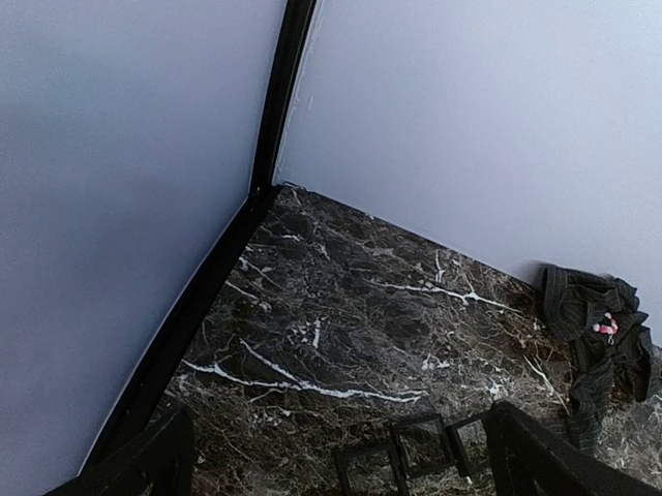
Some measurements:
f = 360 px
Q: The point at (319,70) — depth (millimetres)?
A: 458
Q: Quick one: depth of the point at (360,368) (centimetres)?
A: 41.1
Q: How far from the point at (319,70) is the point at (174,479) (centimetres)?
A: 49.3
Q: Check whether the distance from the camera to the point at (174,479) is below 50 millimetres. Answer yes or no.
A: no
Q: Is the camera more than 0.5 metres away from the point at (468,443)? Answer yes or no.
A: no
